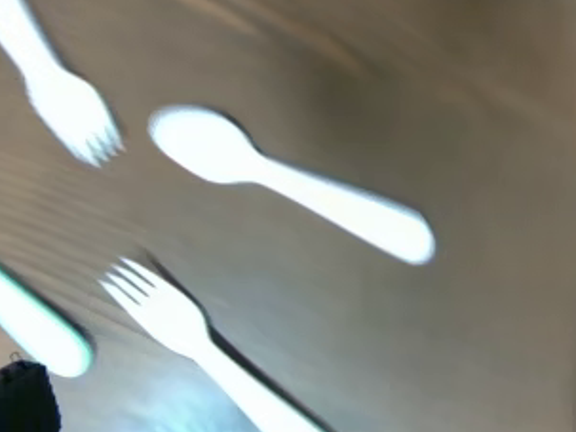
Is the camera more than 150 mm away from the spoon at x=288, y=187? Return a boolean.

True

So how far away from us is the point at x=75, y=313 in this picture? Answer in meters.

~0.340 m

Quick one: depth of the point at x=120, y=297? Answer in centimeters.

~33.9 cm

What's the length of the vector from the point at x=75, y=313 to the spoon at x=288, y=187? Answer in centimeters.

~13.1 cm

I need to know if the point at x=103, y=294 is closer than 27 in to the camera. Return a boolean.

True

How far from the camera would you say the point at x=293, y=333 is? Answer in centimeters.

~33.6 cm

